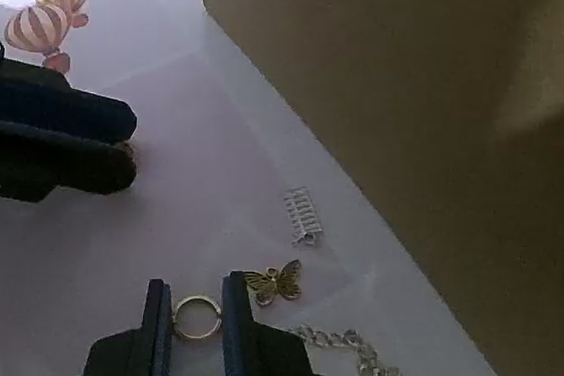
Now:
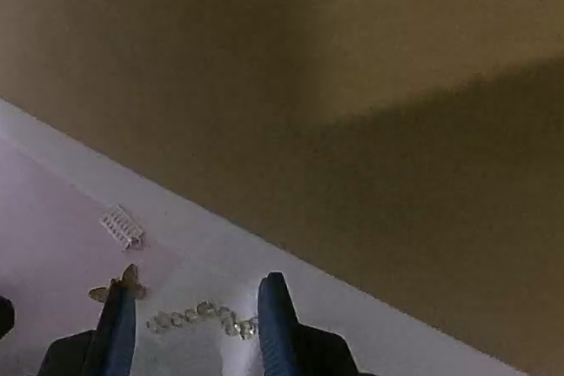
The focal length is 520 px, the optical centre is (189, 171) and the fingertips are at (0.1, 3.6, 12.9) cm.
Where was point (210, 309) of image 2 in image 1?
[355, 342]
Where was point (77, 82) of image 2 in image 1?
[296, 26]
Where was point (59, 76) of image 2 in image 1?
[279, 13]
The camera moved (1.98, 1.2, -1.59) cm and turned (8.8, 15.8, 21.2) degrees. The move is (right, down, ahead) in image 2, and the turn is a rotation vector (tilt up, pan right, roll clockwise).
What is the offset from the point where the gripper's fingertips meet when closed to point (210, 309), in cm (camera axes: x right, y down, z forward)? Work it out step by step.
Match in image 1: (355, 342)
Lens distortion: too large to triangulate
Depth by eye ≈ 14.3 cm
Right of the camera = (x − centre x) × depth / focal length = (210 − 189) × 14.3 / 520 = 0.6 cm
Down from the camera = (y − centre y) × depth / focal length = (309 − 171) × 14.3 / 520 = 3.8 cm
From the fingertips = (right, down, depth) − fingertips = (0.6, 3.8, 14.3) − (0.1, 3.6, 12.9) = (0.5, 0.2, 1.4) cm
Would closing now pinch that exact spot? maybe
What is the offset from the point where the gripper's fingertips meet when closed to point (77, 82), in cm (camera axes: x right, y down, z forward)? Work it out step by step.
Match in image 1: (296, 26)
Lens distortion: too large to triangulate
Depth by eye ≈ 15.3 cm
Right of the camera = (x − centre x) × depth / focal length = (77 − 189) × 15.3 / 520 = -3.3 cm
Down from the camera = (y − centre y) × depth / focal length = (82 − 171) × 15.3 / 520 = -2.6 cm
From the fingertips = (right, down, depth) − fingertips = (-3.3, -2.6, 15.3) − (0.1, 3.6, 12.9) = (-3.4, -6.2, 2.4) cm
Would closing now pinch that exact spot? no
